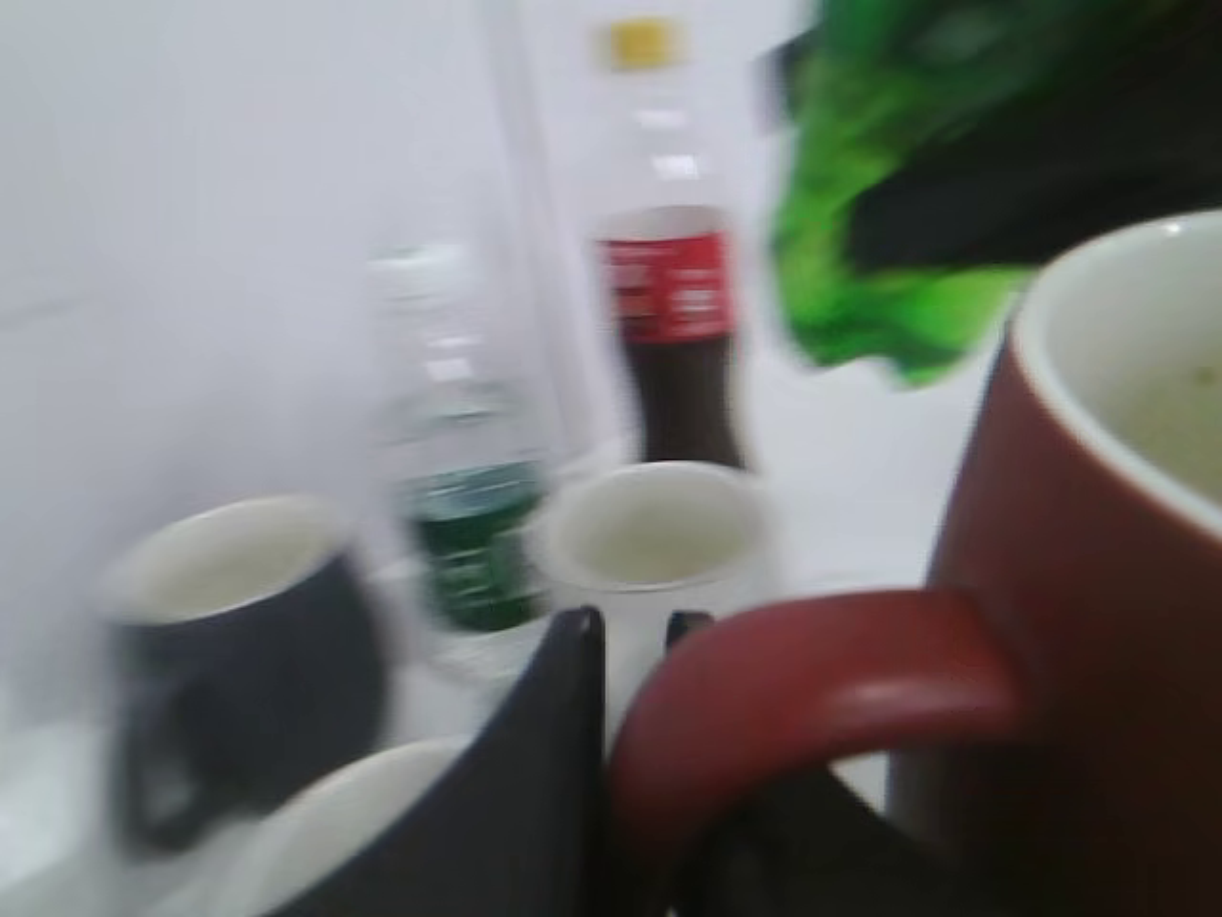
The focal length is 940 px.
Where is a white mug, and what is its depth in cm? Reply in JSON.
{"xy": [642, 543], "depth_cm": 35.1}
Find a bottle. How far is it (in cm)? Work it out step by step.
Position in the image: (663, 247)
Edges: (600, 248), (726, 240)
Size in pixels = √((726 - 600)² + (248 - 240)²) = 126 px
Actual size ≈ 5.2 cm
Depth = focal length × actual size / size in pixels = 940 × 5.2 / 126 = 38.8 cm
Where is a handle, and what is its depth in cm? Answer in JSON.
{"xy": [778, 688], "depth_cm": 6.9}
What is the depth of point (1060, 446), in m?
0.07
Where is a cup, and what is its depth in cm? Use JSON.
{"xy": [239, 606], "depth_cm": 30.4}
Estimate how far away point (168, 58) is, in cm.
37.2
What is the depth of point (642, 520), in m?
0.35
